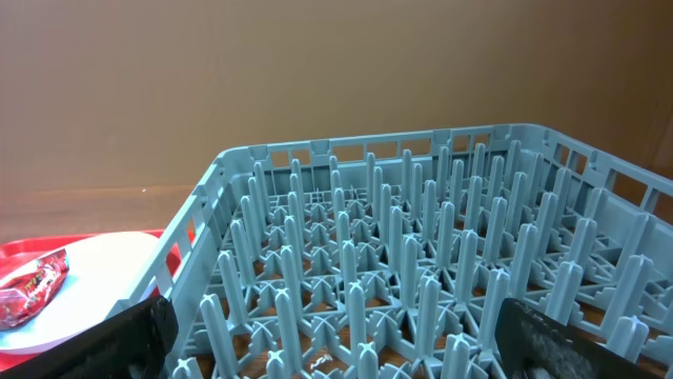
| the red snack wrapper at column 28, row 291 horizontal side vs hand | Left. |
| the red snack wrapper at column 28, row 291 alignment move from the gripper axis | Left 0.33m, down 0.18m. |
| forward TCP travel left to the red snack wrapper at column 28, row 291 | 0.21m. |
